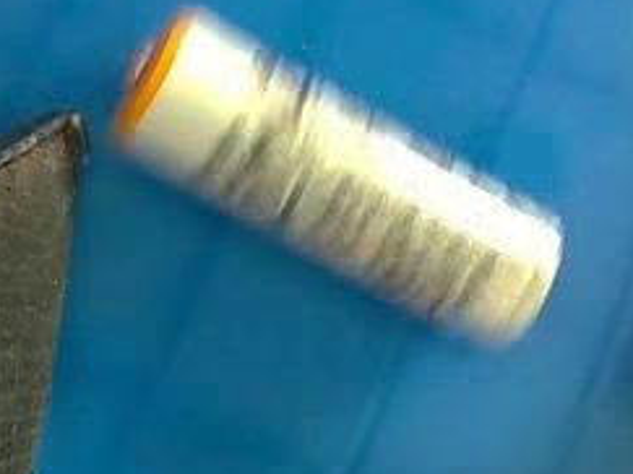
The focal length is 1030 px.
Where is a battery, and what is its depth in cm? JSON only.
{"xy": [345, 175], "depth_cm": 10.5}
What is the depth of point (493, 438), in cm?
12.0
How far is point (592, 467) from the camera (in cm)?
12.4
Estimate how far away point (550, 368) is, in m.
0.12
